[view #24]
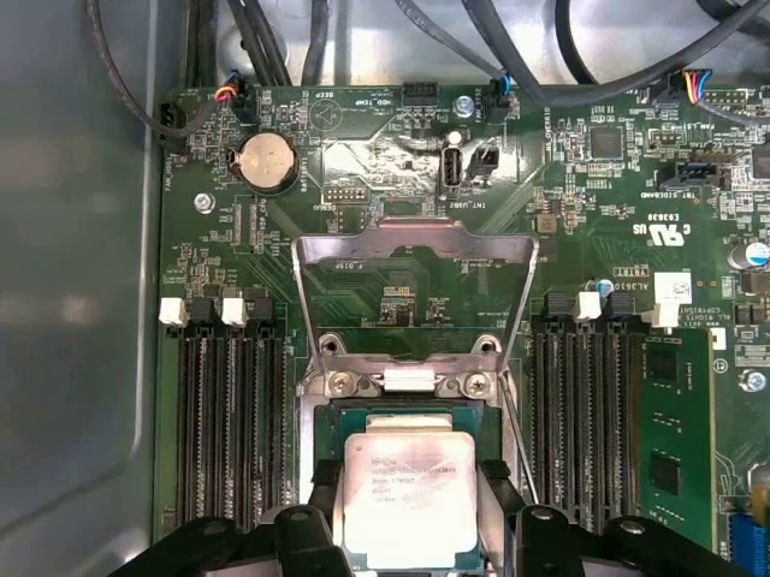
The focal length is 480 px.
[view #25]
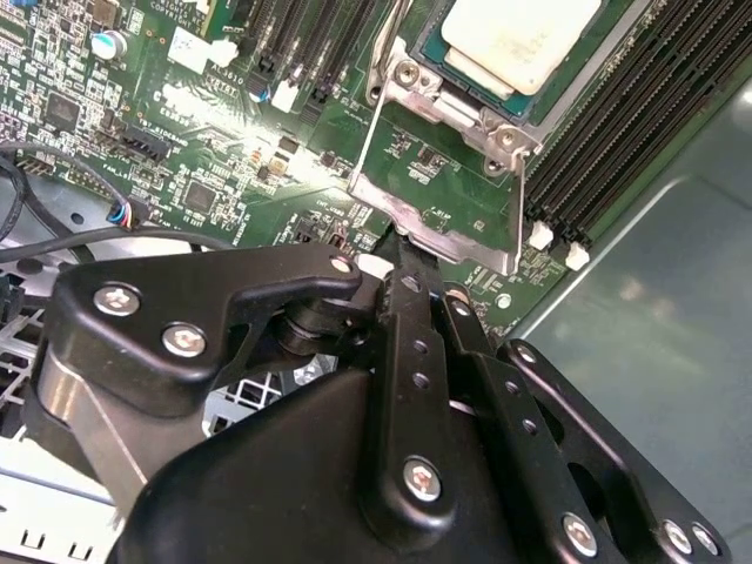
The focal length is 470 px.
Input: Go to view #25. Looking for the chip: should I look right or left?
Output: left
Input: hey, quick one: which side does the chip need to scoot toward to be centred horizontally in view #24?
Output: left
